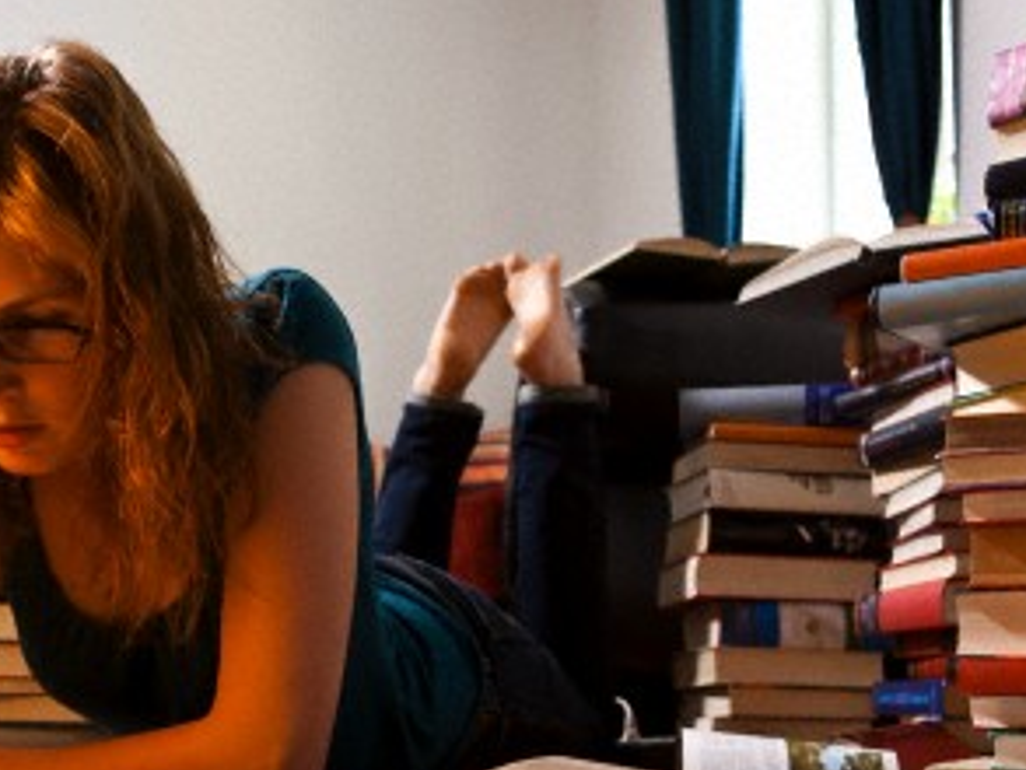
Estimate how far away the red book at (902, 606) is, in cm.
171.1
